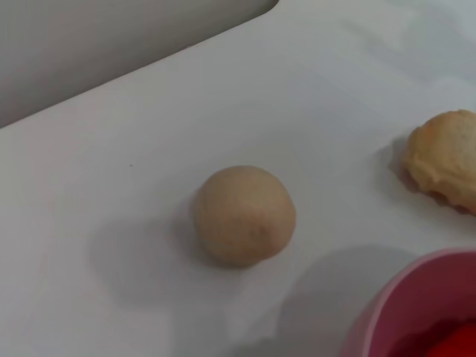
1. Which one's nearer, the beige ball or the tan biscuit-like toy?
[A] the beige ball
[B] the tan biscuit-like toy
[A] the beige ball
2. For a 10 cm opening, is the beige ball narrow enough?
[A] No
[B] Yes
[B] Yes
